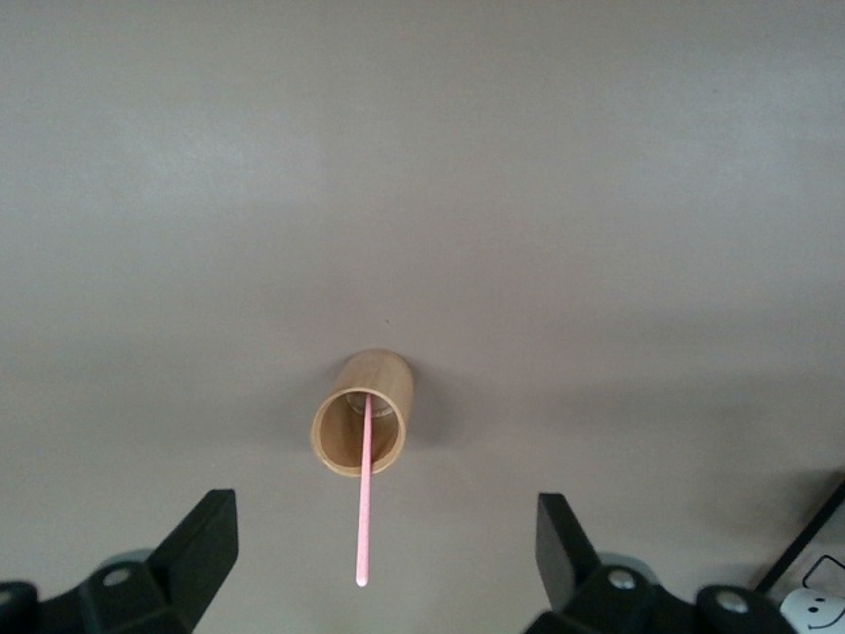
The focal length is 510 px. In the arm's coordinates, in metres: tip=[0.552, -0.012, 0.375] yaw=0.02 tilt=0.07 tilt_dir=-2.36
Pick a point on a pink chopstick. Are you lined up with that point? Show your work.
Pink chopstick: at (362, 573)
Going straight down, the gripper lands at: (431, 316)
Offset right in the image ≈ -0.045 m
Offset up in the image ≈ -0.161 m
Image right, in the arm's axes = (cos(yaw), sin(yaw)) = (cos(0.02), sin(0.02)) = (1.000, 0.020)
Image up, in the arm's axes = (-sin(yaw), cos(yaw)) = (-0.020, 1.000)
Move = offset right × image right + offset up × image up = -0.045 × (1.000, 0.020) + (-0.161) × (-0.020, 1.000) = (-0.042, -0.162) m
Target = tip + move = (0.552, -0.012) + (-0.042, -0.162) = (0.510, -0.174) m
Length of the move = √((-0.042)² + (-0.162)²) = 0.167 m
Lined up (within 0.02 m)? 0.167 ≥ 0.02, so no
